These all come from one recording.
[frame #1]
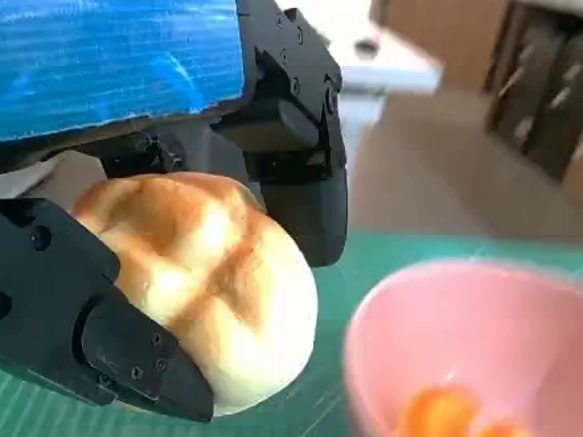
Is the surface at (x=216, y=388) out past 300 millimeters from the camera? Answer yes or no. no
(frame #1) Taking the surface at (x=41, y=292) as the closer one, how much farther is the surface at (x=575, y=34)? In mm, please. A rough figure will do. 2417 millimeters
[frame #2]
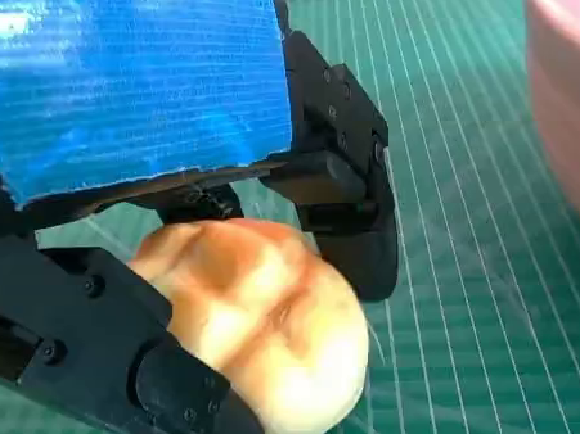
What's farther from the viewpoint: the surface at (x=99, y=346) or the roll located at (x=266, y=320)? the roll located at (x=266, y=320)
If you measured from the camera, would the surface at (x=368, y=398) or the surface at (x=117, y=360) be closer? the surface at (x=117, y=360)
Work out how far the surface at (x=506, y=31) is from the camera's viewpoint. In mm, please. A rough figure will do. 334 millimeters
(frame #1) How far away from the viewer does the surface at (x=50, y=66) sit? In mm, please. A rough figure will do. 59 millimeters
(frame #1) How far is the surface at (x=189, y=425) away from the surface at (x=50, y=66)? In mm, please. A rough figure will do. 272 millimeters
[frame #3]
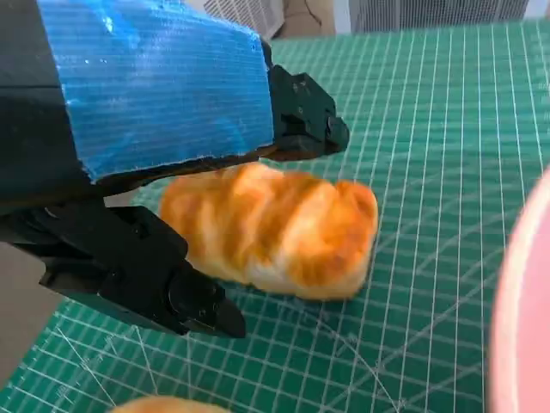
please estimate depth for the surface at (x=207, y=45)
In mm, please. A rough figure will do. 67 millimeters
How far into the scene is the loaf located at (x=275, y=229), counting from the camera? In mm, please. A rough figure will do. 147 millimeters
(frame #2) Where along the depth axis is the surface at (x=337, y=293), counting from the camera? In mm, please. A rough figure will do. 140 millimeters
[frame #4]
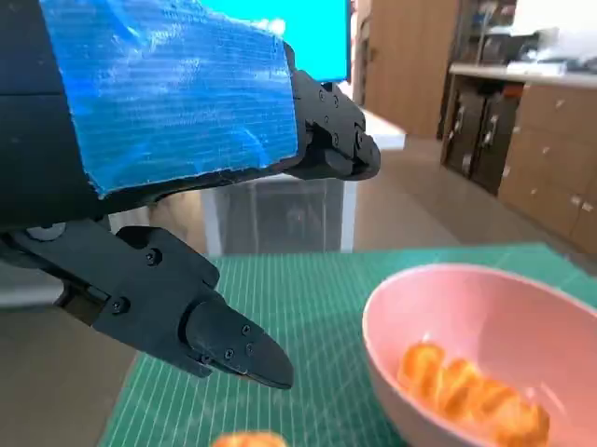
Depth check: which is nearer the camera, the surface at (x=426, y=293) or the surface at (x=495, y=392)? the surface at (x=495, y=392)
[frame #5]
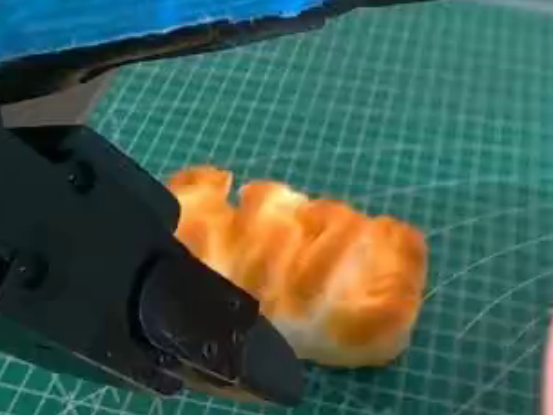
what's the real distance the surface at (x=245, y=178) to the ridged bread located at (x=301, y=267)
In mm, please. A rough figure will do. 90 millimeters
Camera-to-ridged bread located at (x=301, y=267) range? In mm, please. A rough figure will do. 260 millimeters
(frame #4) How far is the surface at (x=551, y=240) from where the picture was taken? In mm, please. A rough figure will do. 1915 millimeters
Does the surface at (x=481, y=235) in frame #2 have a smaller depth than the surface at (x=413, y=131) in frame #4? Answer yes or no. yes
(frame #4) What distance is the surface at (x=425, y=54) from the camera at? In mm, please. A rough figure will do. 3305 millimeters
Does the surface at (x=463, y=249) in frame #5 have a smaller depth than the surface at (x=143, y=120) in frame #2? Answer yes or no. no
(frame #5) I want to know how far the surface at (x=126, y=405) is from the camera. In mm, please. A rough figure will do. 274 millimeters
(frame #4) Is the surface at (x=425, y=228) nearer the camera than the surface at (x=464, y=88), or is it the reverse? the surface at (x=425, y=228)
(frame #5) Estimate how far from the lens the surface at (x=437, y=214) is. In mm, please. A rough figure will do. 325 millimeters
